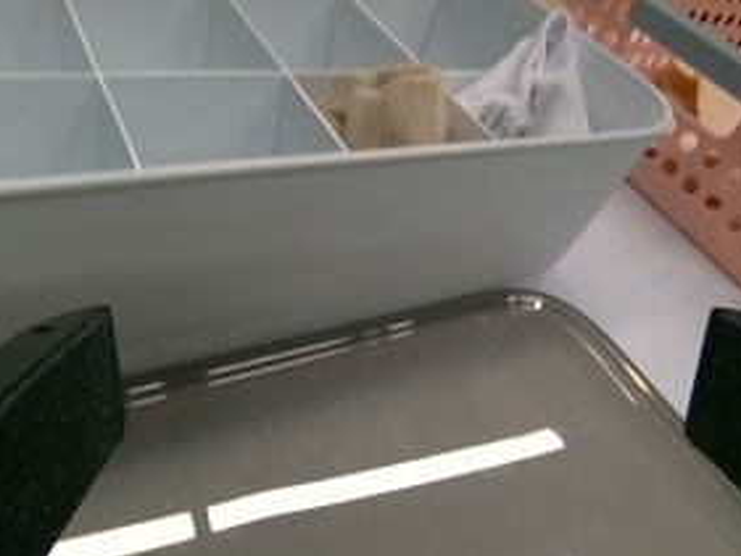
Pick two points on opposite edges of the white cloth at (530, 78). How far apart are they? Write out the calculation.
Physical size ~ 4.3 cm
Edges: (469, 88), (576, 71)
Size in pixels = sqrt((576 - 469)**2 + (88 - 71)**2) = 108 px
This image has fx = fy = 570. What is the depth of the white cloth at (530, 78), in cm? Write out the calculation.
Distance from the camera = focal length * physical size / size in pixels = 570 * 4.3 / 108 = 22.7 cm
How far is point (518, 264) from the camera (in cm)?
22.0
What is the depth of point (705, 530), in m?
0.175
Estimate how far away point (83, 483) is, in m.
0.078
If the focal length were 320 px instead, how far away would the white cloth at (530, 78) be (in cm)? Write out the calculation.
Distance from the camera = focal length * physical size / size in pixels = 320 * 4.3 / 108 = 12.7 cm
